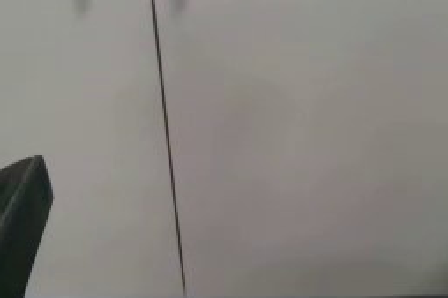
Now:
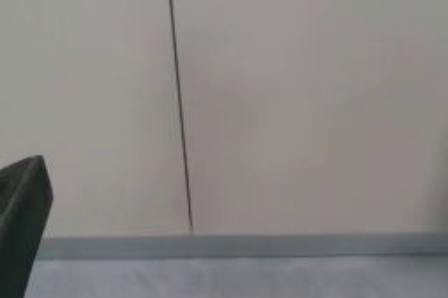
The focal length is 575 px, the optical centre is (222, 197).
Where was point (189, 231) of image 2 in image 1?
[182, 294]
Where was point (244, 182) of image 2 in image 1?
[243, 244]
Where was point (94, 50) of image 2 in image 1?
[70, 107]
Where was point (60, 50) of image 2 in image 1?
[32, 107]
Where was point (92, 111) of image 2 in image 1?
[70, 172]
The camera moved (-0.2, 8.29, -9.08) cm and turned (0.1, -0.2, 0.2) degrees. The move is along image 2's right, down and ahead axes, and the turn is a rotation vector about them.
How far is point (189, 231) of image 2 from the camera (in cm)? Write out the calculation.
Match in image 1: (182, 294)
Lens distortion: small
Corrected for the turn = (182, 294) rotated by (-0.1, 0.2, -0.2) degrees = (184, 295)
Disparity in y = 295 - 231 = 64 px
Pixels from centre = 295 - 197 = 98 px
Depth = (focal length * move down - pixels from centre * move ahead) / disparity = (575 * 8.29 - 98 * (-9.08)) / 64 = (4766.75 - (-889.84)) / 64 = 5656.59 / 64 = 88.4 cm
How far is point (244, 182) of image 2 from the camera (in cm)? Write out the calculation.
Match in image 1: (243, 244)
Lens distortion: small
Corrected for the turn = (243, 244) rotated by (-0.1, 0.2, -0.2) degrees = (245, 245)
Disparity in y = 245 - 182 = 63 px
Pixels from centre = 245 - 197 = 48 px
Depth = (focal length * move down - pixels from centre * move ahead) / disparity = (575 * 8.29 - 48 * (-9.08)) / 63 = (4766.75 - (-435.84)) / 63 = 5202.59 / 63 = 82.6 cm
